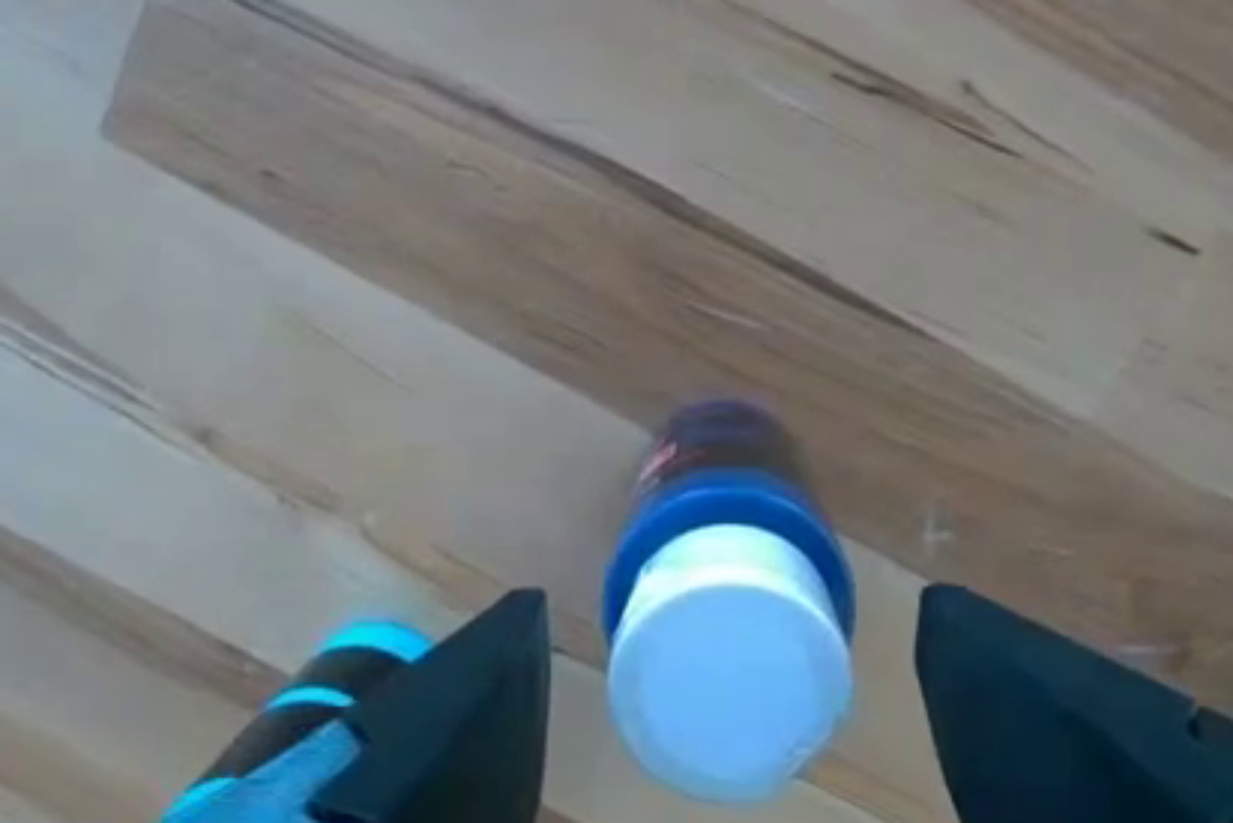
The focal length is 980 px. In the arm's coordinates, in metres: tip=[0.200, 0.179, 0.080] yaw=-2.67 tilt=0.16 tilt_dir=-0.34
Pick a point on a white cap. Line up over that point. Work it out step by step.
White cap: pixel (728, 635)
Spot straight below the gripper: (754, 621)
Offset right in the picture: about -0.003 m
Offset up in the picture: about 0.000 m
Picture right, in the arm's axes = (cos(yaw), sin(yaw)) = (cos(-2.67), sin(-2.67)) = (-0.891, -0.454)
Picture up, in the arm's axes = (-sin(yaw), cos(yaw)) = (0.454, -0.891)
Move = offset right * picture right + offset up * picture up = -0.003 * (-0.891, -0.454) + 0.000 * (0.454, -0.891) = (0.003, 0.001) m
Goal = tip + move = (0.200, 0.179) + (0.003, 0.001) = (0.203, 0.180) m
Distance to move = sqrt(0.003^2 + 0.001^2) = 0.003 m
Lined up before the move (within 0.02 m)? 0.003 < 0.02, so yes
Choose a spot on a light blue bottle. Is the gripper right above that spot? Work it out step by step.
Light blue bottle: pixel (348, 668)
Spot straight below the gripper: (754, 621)
Offset right in the picture: about -0.079 m
Offset up in the picture: about -0.043 m
Picture right, in the arm's axes = (cos(yaw), sin(yaw)) = (cos(-2.67), sin(-2.67)) = (-0.891, -0.454)
Picture up, in the arm's axes = (-sin(yaw), cos(yaw)) = (0.454, -0.891)
Move = offset right * picture right + offset up * picture up = -0.079 * (-0.891, -0.454) + (-0.043) * (0.454, -0.891) = (0.051, 0.074) m
Goal = tip + move = (0.200, 0.179) + (0.051, 0.074) = (0.251, 0.253) m
Distance to move = sqrt(0.051^2 + 0.074^2) = 0.090 m
Lined up (within 0.02 m)? 0.090 >= 0.02, so no
